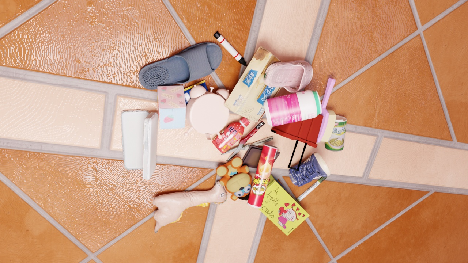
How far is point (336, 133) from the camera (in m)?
1.183
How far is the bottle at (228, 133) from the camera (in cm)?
111.9
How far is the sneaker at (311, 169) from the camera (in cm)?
116.7
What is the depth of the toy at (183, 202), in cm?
118.2
